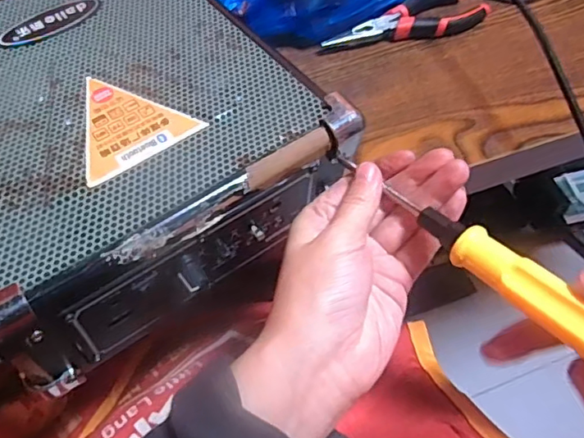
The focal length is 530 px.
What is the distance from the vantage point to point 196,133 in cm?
27.9

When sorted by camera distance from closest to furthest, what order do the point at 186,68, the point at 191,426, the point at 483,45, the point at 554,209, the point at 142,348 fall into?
the point at 191,426 → the point at 186,68 → the point at 142,348 → the point at 483,45 → the point at 554,209

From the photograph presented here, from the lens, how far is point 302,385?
235 millimetres

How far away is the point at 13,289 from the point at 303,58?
12.63 inches

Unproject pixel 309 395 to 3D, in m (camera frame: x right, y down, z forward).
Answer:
(0.006, 0.074, 0.237)

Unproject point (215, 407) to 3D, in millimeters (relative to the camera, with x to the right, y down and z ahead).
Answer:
(-33, 77, 226)

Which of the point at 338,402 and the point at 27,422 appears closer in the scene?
the point at 338,402

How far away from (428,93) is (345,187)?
7.68 inches

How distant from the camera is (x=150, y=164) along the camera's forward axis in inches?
10.52

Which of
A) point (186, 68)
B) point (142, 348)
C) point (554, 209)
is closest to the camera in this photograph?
point (186, 68)

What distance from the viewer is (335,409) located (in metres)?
0.242

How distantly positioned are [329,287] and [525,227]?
1.052 meters

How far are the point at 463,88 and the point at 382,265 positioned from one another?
23.0cm

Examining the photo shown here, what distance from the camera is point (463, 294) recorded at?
1.138m

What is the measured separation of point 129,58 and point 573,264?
43.90 inches

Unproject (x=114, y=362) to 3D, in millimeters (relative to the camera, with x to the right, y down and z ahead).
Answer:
(-144, 114, 427)

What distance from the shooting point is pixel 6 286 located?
0.731 ft

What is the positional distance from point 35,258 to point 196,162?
89mm

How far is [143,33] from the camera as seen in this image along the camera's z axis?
0.324 m

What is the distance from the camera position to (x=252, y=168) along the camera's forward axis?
26.7 centimetres

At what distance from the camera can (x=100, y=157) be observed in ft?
0.877

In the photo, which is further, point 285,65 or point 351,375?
point 285,65

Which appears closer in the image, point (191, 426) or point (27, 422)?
point (191, 426)
